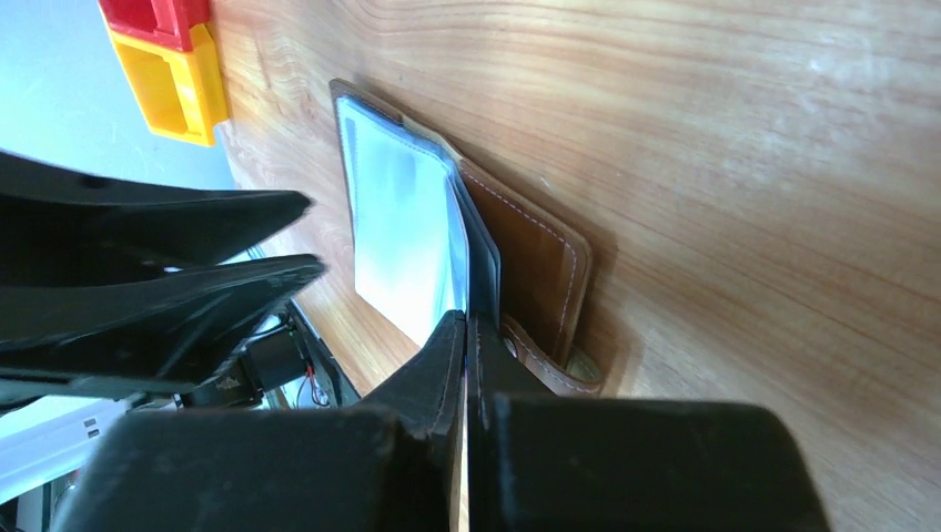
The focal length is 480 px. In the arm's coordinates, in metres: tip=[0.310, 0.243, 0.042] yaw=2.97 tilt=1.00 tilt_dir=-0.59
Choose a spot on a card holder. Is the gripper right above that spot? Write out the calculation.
Card holder: at (544, 248)
Where the gripper would land: (510, 294)
Gap right in the image ≈ 0.013 m
Gap up in the image ≈ 0.023 m
Image right, in the arm's axes = (cos(yaw), sin(yaw)) = (cos(2.97), sin(2.97)) = (-0.985, 0.171)
Image up, in the arm's axes = (-sin(yaw), cos(yaw)) = (-0.171, -0.985)
Move = gap right · image right + gap up · image up = 0.013 · (-0.985, 0.171) + 0.023 · (-0.171, -0.985) = (-0.017, -0.020) m
New position = tip + move = (0.310, 0.243) + (-0.017, -0.020) = (0.293, 0.223) m
Distance to move = √((-0.017)² + (-0.020)²) = 0.026 m
Lined up (within 0.02 m)? 0.026 ≥ 0.02, so no
